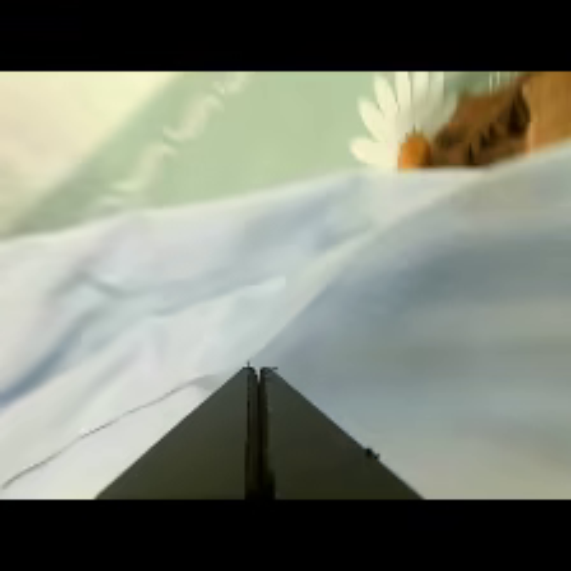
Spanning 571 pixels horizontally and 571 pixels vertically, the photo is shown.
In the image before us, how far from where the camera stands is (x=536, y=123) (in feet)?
1.23

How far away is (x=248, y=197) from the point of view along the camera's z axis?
306mm

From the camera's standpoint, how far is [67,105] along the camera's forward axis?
0.780 ft

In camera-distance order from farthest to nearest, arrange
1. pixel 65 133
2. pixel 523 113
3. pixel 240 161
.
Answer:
pixel 523 113, pixel 240 161, pixel 65 133

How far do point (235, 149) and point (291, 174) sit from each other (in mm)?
39

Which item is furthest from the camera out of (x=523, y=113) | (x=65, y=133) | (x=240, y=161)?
(x=523, y=113)

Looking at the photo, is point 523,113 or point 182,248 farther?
point 523,113

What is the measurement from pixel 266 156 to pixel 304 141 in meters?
0.03

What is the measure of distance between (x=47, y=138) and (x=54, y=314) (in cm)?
7.0

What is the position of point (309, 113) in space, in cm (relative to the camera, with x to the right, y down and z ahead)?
(2.3, -9.6, 32.3)

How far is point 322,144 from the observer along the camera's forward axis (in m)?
0.33

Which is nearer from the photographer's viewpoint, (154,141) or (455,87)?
(154,141)

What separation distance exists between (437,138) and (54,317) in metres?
0.27

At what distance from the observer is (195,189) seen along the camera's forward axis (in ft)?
0.93

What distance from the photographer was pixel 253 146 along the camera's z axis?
0.992ft

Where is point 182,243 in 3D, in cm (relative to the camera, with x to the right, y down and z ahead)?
(-3.9, -2.4, 28.6)

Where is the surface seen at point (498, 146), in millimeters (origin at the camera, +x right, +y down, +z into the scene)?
(142, -92, 376)

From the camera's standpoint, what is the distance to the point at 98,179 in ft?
0.83

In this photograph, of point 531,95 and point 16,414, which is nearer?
point 16,414

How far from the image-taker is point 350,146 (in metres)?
0.34

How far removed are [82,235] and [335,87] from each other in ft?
0.53

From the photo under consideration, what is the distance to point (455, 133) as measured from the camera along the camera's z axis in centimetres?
39.2

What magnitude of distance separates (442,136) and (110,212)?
23.5 cm
